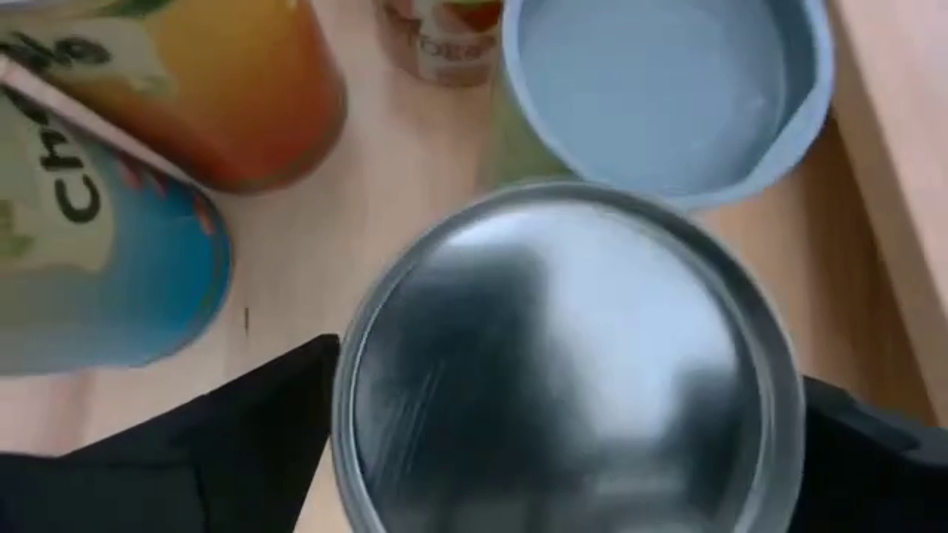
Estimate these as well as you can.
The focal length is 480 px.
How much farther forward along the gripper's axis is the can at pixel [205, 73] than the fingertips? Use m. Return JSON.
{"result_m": 0.013}
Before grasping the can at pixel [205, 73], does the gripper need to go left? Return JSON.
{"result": true}
